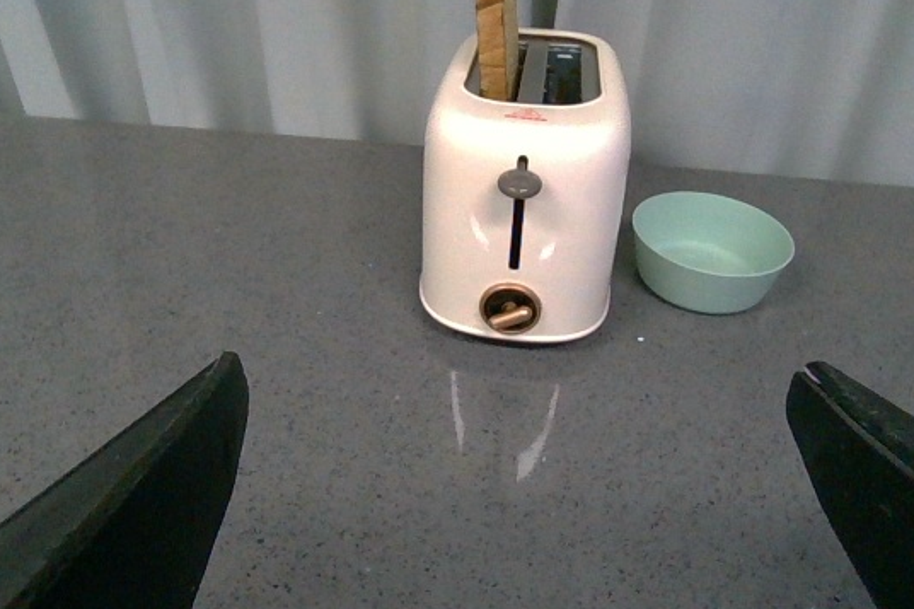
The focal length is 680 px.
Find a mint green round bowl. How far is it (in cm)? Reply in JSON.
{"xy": [713, 249], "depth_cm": 56.4}
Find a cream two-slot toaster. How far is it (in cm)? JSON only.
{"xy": [519, 220], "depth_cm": 39.4}
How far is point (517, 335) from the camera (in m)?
0.441
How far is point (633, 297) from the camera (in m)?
0.515
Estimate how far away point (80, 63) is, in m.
0.754
